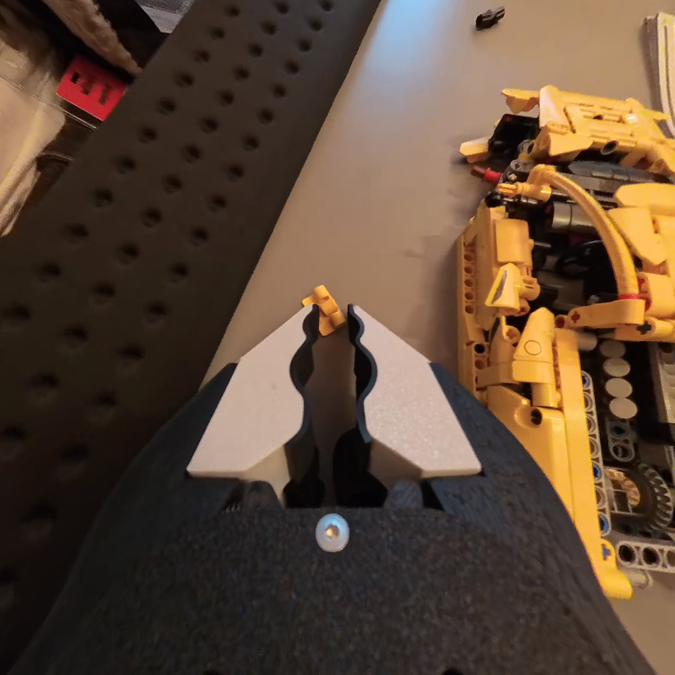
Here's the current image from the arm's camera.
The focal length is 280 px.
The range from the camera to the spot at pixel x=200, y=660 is 3.7 centimeters.
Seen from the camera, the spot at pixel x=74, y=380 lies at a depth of 11.7 centimeters.
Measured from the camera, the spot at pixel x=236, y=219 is 14.7 centimeters away.
